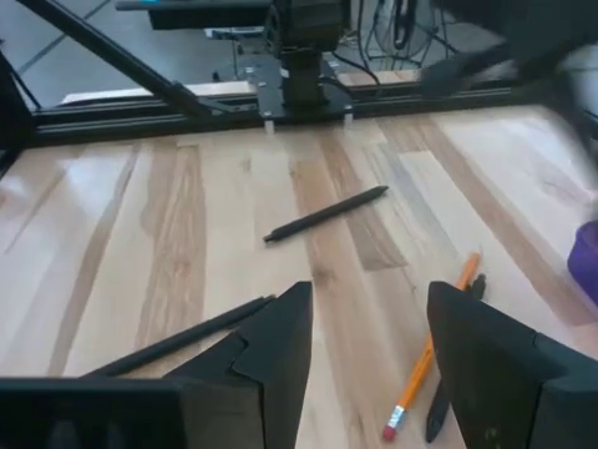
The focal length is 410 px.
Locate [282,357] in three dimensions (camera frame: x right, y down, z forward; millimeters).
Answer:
(-3, 23, 69)

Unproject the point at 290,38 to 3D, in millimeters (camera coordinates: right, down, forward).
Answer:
(-8, -219, 479)

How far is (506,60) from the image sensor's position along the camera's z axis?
0.223 metres

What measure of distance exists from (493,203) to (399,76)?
34.4 cm

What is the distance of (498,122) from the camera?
1.786ft

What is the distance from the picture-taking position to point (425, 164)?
0.466 m

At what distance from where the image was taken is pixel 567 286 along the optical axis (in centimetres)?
31.0

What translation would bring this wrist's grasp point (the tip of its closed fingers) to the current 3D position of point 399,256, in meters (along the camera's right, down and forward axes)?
(0.068, 0.008, 0.241)

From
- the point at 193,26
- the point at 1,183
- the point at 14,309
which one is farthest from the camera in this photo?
the point at 193,26

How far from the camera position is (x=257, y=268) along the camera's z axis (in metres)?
0.347

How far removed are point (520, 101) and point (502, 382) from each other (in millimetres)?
638

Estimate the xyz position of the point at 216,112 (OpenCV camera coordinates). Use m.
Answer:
(-0.108, -0.147, 0.546)

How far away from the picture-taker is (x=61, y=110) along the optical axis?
579 millimetres

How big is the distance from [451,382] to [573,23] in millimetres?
201

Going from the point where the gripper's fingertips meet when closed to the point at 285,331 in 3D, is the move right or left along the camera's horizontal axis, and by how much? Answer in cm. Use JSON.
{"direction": "left", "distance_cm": 2.2}

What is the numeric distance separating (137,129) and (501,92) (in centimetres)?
52.0

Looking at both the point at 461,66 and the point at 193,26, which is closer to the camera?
the point at 461,66

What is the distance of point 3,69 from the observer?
19.23 inches

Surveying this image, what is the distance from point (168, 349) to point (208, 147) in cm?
29.6

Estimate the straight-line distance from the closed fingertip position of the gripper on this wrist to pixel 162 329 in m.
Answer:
0.237

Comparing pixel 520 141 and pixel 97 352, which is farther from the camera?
pixel 520 141

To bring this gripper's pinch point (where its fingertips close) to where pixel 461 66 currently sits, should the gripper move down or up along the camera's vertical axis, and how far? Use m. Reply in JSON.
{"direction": "up", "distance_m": 0.111}

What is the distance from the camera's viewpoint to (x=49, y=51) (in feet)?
11.843

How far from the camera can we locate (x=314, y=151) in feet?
1.635

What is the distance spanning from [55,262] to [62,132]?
0.788 ft

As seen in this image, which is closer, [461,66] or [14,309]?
[461,66]

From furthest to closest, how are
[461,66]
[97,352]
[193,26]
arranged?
[193,26] → [97,352] → [461,66]
